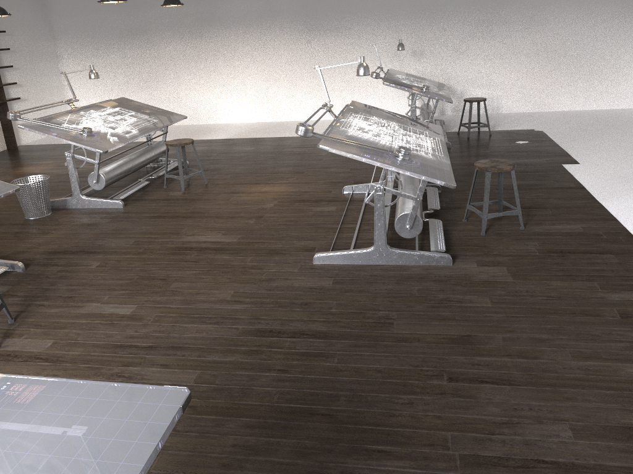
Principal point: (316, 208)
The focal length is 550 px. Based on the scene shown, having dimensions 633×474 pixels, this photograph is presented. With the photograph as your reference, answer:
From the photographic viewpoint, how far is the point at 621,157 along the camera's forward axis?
6.20 m

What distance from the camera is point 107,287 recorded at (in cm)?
381

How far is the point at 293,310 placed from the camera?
131 inches

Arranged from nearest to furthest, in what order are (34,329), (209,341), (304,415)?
(304,415)
(209,341)
(34,329)

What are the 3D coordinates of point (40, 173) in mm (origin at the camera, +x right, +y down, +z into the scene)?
(-3704, -475, 7347)

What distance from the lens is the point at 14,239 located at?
16.0 feet

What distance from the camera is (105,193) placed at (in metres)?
6.16

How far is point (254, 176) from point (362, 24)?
436 cm

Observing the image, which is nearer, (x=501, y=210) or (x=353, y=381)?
(x=353, y=381)

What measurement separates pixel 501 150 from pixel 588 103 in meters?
3.39

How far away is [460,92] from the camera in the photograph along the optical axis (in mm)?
9498

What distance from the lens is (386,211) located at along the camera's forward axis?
454 cm

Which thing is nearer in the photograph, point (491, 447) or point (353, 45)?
point (491, 447)

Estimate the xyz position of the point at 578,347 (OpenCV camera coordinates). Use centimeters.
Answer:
(133, 70, 278)

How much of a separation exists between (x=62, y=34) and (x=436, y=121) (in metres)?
7.19

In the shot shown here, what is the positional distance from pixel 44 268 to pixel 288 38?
22.0ft

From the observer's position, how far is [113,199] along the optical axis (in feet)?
18.6

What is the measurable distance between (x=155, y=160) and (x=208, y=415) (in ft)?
17.4

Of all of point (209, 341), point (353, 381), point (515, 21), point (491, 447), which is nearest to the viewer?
point (491, 447)

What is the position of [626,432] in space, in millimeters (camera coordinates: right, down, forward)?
(1246, 904, 2201)

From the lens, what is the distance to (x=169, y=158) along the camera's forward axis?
23.7 ft

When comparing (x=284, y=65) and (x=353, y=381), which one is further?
(x=284, y=65)

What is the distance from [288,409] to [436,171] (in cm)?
189
